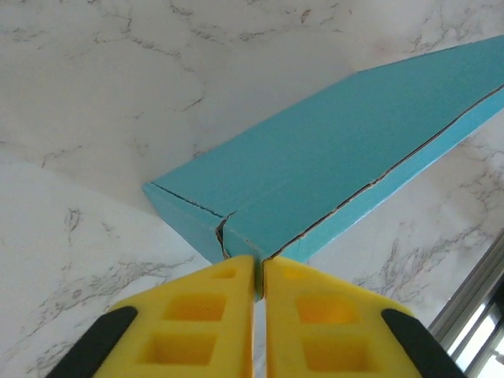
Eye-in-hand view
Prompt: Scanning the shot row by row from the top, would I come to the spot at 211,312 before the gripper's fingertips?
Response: no

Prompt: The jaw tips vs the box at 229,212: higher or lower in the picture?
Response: lower

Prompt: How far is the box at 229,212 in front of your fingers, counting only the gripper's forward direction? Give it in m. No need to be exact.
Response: 0.03 metres

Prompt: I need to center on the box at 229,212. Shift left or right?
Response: left

